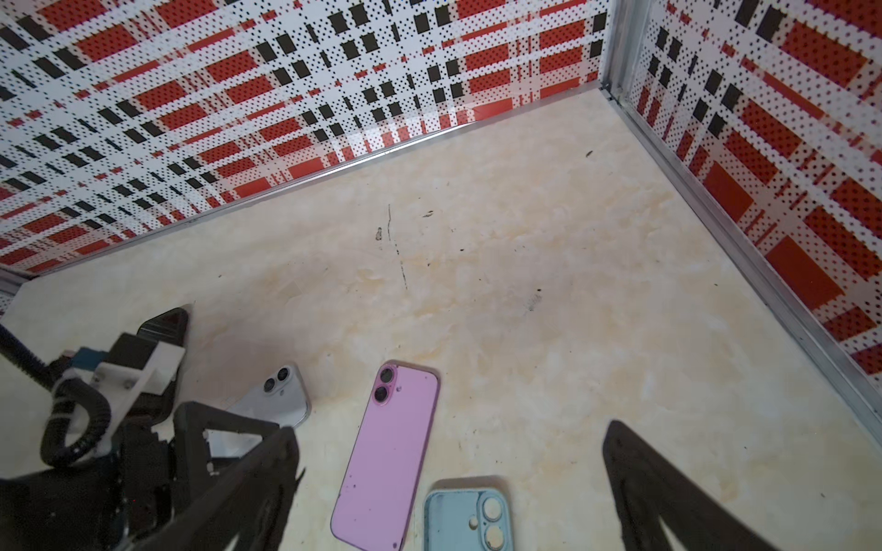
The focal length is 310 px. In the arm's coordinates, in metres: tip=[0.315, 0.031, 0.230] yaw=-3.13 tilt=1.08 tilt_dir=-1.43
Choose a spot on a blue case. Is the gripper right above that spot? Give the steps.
Blue case: at (465, 520)
Where the gripper would land: (500, 476)
Offset right in the image ≈ -0.031 m
Offset up in the image ≈ -0.030 m
Image right, in the arm's axes = (cos(yaw), sin(yaw)) = (cos(-3.13), sin(-3.13)) = (-1.000, -0.012)
Image up, in the arm's axes = (-sin(yaw), cos(yaw)) = (0.012, -1.000)
Move = offset right × image right + offset up × image up = -0.031 × (-1.000, -0.012) + (-0.030) × (0.012, -1.000) = (0.031, 0.030) m
Target = tip + move = (0.315, 0.031) + (0.031, 0.030) = (0.346, 0.061) m
Distance to move = √(0.031² + 0.030²) = 0.043 m
Lined up (within 0.02 m)? 0.043 ≥ 0.02, so no
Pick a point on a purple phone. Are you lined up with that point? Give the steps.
Purple phone: at (388, 453)
Where the gripper would land: (500, 476)
Offset right in the image ≈ -0.105 m
Offset up in the image ≈ 0.018 m
Image right, in the arm's axes = (cos(yaw), sin(yaw)) = (cos(-3.13), sin(-3.13)) = (-1.000, -0.012)
Image up, in the arm's axes = (-sin(yaw), cos(yaw)) = (0.012, -1.000)
Move = offset right × image right + offset up × image up = -0.105 × (-1.000, -0.012) + 0.018 × (0.012, -1.000) = (0.105, -0.017) m
Target = tip + move = (0.315, 0.031) + (0.105, -0.017) = (0.420, 0.014) m
Distance to move = √(0.105² + (-0.017)²) = 0.106 m
Lined up (within 0.02 m)? 0.106 ≥ 0.02, so no
